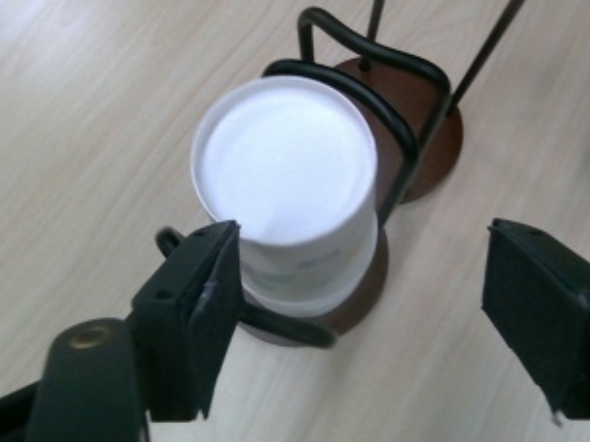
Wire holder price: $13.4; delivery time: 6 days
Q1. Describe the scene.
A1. A white, round, cup-like container sits in a holder made of dark bent wire with round brown bases. The holder stands on a light surface with a wood-like grain. Black gripper fingers reach in from the left and right edges.

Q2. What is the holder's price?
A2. $13.4

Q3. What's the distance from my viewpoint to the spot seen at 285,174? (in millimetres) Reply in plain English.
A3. That's 134 mm.

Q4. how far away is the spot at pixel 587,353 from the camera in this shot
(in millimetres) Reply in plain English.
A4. Roughly 66 mm from the viewpoint.

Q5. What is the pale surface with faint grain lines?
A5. It looks like a light wood-grain tabletop.

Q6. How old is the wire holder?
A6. Can't tell from the photo.

